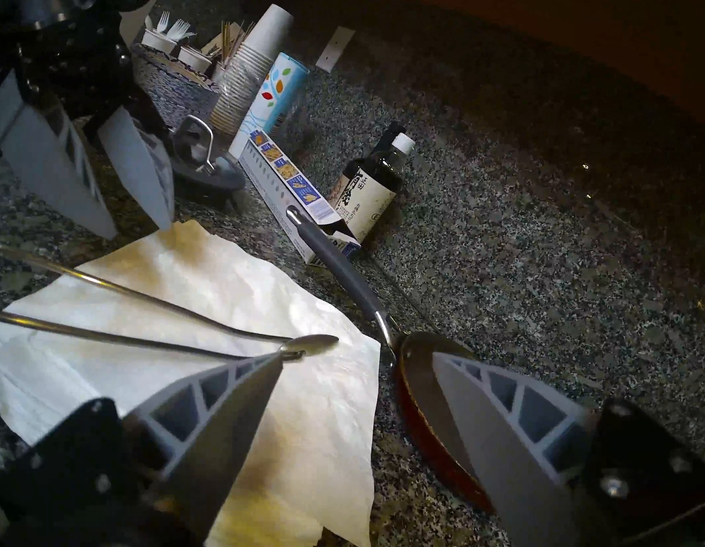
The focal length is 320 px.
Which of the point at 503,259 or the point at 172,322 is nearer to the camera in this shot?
the point at 172,322

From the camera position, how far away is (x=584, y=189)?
0.382 meters

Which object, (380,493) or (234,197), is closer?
(380,493)

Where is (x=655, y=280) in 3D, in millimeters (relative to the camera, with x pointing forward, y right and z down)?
(322, 359, 9)

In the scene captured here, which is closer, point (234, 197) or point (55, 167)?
point (55, 167)

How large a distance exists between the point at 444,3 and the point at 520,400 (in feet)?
2.296

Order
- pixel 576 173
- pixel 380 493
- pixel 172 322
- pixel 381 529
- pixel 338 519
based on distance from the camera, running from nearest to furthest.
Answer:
1. pixel 338 519
2. pixel 172 322
3. pixel 381 529
4. pixel 380 493
5. pixel 576 173

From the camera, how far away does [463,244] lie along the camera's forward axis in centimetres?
48.3

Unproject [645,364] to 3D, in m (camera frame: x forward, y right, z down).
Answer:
(0.319, 0.346, 0.108)

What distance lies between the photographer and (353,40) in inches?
26.72

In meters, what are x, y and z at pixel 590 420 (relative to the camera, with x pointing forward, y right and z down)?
(0.063, 0.053, 0.033)

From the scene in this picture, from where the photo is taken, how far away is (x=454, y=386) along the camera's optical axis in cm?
9.5

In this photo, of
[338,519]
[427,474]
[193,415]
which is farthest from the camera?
[427,474]

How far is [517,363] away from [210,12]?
1.207m

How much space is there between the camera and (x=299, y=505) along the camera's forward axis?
0.124 m

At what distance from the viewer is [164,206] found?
0.167 metres

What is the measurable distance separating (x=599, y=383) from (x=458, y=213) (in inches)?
11.95

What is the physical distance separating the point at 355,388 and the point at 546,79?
50.7cm

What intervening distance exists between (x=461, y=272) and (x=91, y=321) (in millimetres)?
451

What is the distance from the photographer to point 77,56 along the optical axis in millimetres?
131

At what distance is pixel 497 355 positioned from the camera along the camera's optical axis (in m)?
0.435

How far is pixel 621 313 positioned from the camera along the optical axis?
1.128ft

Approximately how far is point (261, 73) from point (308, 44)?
0.215m
